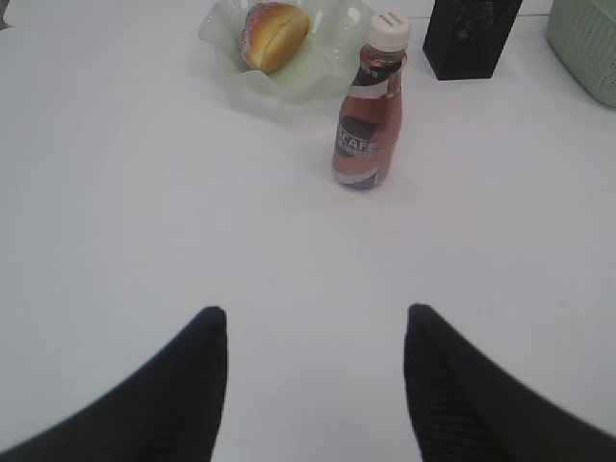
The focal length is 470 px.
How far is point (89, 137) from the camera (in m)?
0.461
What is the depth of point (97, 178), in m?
0.429
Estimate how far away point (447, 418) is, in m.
0.090
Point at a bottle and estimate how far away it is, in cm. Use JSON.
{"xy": [371, 113], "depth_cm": 37.9}
